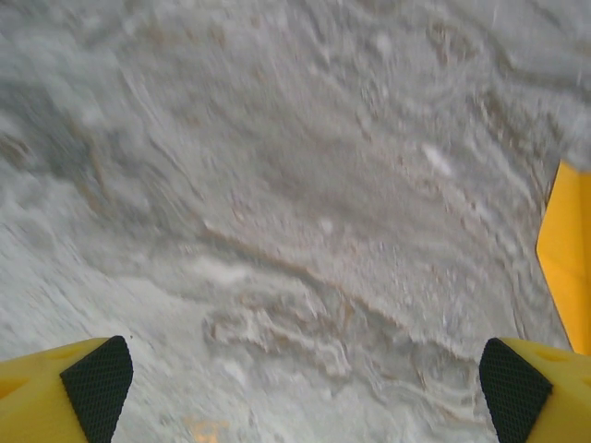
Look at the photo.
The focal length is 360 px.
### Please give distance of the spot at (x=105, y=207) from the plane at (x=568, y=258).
0.368 metres

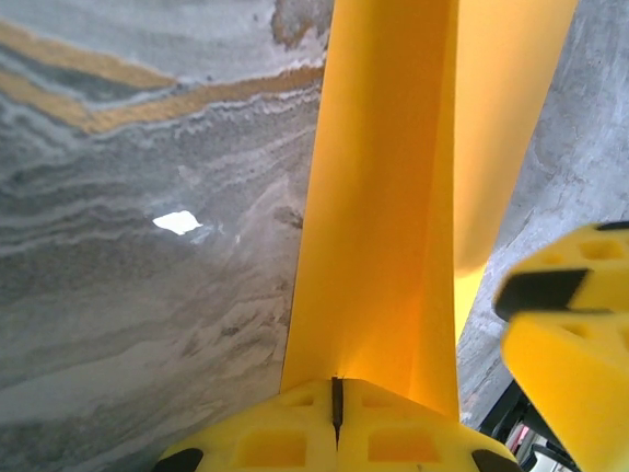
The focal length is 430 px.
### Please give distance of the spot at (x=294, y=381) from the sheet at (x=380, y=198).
0.039 metres

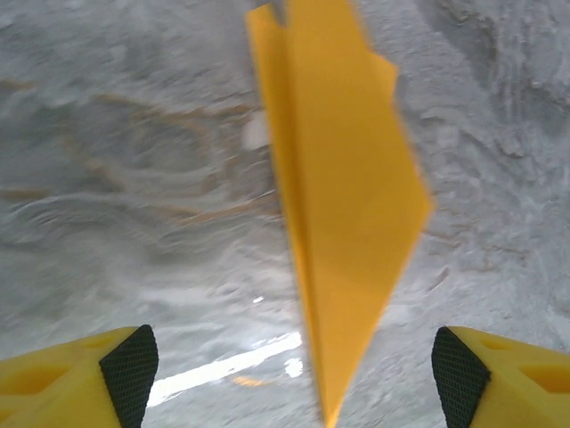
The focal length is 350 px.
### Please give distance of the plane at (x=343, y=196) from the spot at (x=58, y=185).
0.122 metres

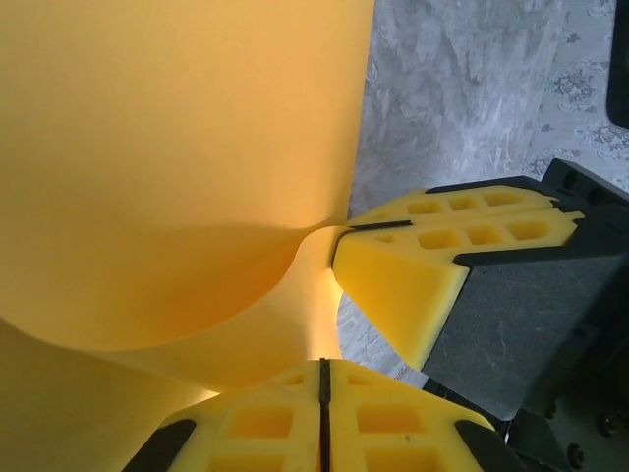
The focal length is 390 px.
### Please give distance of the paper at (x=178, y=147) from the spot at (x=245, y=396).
0.046 metres

